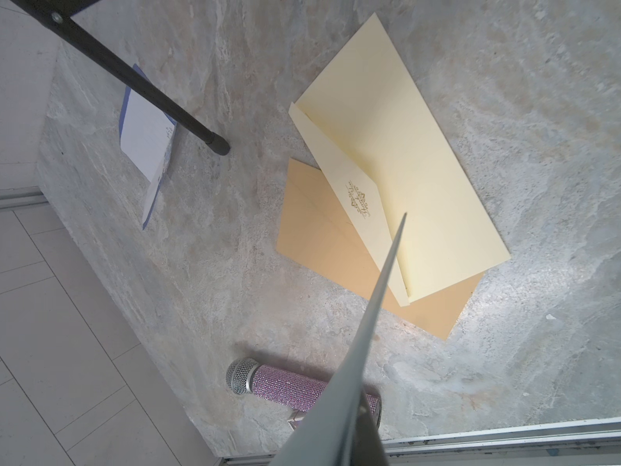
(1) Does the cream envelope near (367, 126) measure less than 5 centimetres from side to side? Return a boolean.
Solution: false
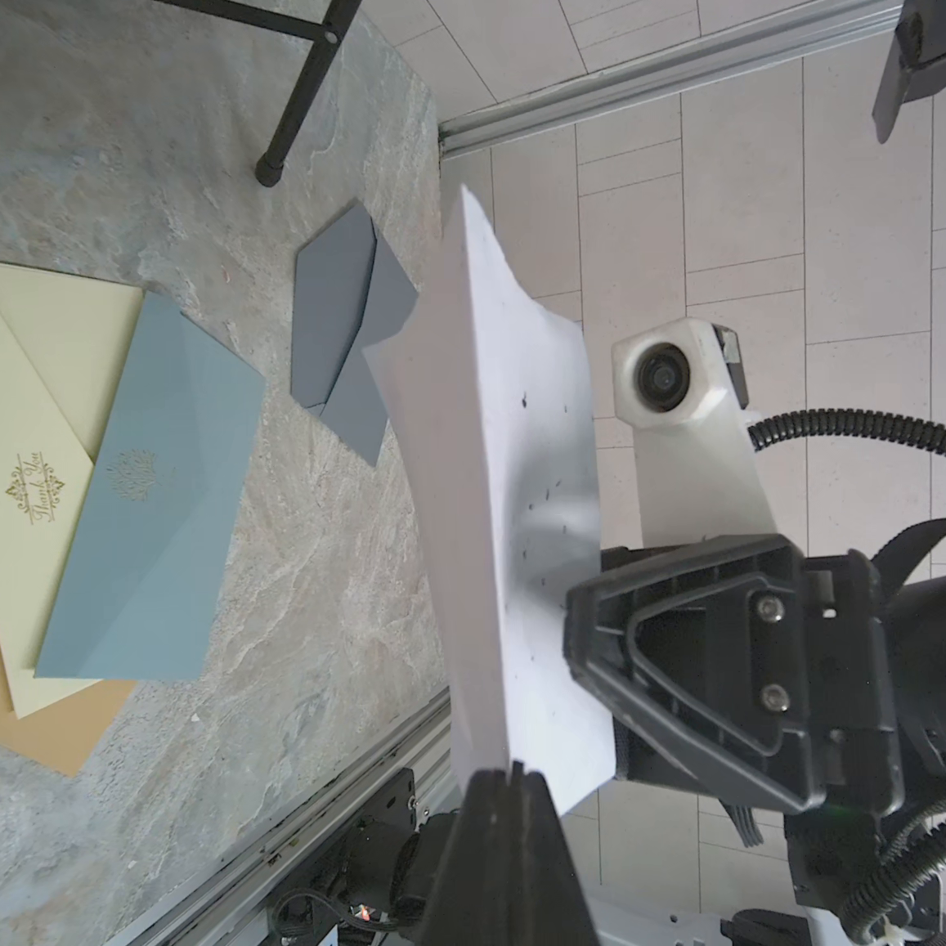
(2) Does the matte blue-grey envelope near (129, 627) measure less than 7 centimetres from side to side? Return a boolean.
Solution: false
